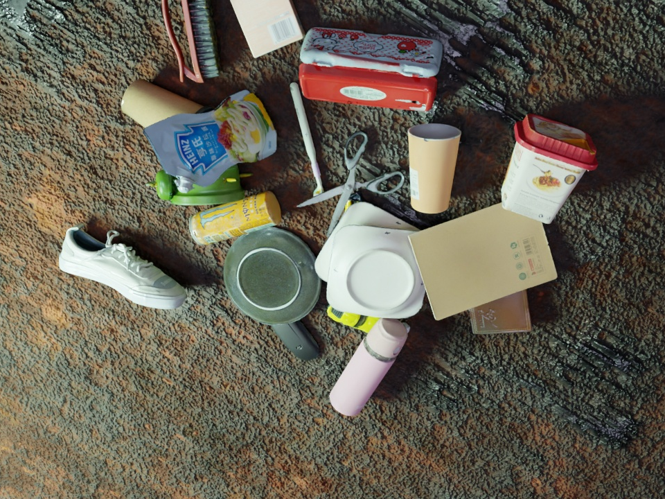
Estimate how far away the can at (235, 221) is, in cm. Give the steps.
Edges: (190, 232), (279, 205)
Actual size parallel to the image plane ≈ 15.6 cm
Apparent size = √((279 − 190)² + (232 − 205)²) = 93 px
Focal length ≈ 640 px
Distance = focal length × actual size / apparent size = 640 × 15.6 / 93 = 107.4 cm
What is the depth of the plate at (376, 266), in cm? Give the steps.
Edges: (316, 271), (419, 271)
Actual size parallel to the image plane ≈ 16.6 cm
Apparent size = 419 − 316 = 103 px
Distance = focal length × actual size / apparent size = 640 × 16.6 / 103 = 103.1 cm
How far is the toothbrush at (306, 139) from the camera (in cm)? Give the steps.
Edges: (293, 82), (319, 193)
Actual size parallel to the image plane ≈ 18.1 cm
Apparent size = √((319 − 293)² + (193 − 82)²) = 114 px
Distance = focal length × actual size / apparent size = 640 × 18.1 / 114 = 101.6 cm
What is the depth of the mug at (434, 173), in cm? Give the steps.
Edges: (434, 123), (434, 213)
Actual size parallel to the image plane ≈ 13.8 cm
Apparent size = 213 − 123 = 90 px
Distance = focal length × actual size / apparent size = 640 × 13.8 / 90 = 98.1 cm
